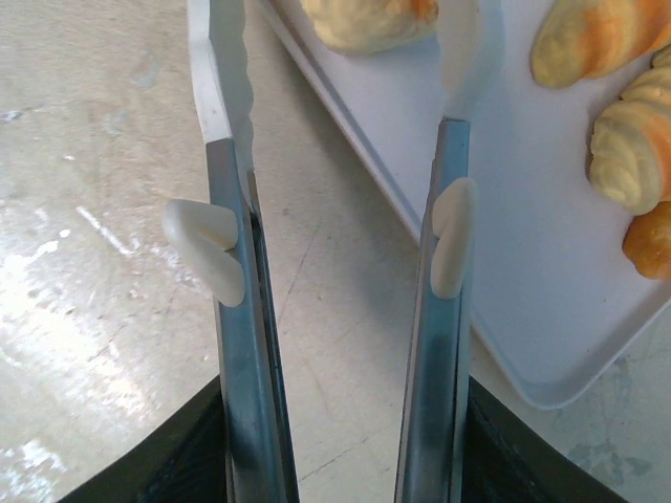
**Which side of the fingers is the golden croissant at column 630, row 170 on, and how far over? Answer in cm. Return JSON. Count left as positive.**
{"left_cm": -14.7}

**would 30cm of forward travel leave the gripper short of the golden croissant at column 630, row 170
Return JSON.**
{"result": false}

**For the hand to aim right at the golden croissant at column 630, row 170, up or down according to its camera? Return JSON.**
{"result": "up"}

